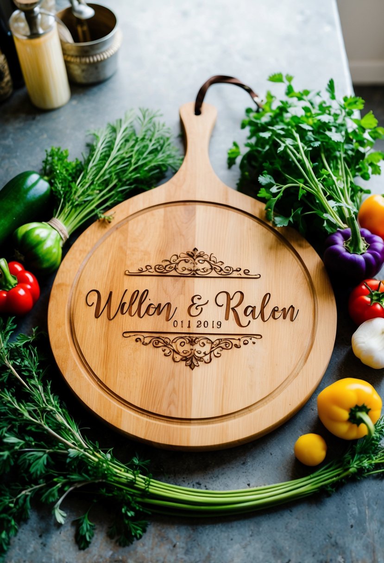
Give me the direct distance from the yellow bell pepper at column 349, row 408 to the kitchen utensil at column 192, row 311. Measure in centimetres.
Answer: 20.6 cm
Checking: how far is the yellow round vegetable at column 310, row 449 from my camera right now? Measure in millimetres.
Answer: I'd estimate 800 mm.
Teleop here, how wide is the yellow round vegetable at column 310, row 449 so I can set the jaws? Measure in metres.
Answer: Close to 0.034 m.
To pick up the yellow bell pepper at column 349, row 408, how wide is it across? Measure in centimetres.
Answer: Looks like 6.4 cm.
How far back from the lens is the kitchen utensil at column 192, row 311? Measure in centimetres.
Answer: Looks like 88.4 cm.
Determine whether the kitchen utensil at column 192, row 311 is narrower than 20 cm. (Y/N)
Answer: N
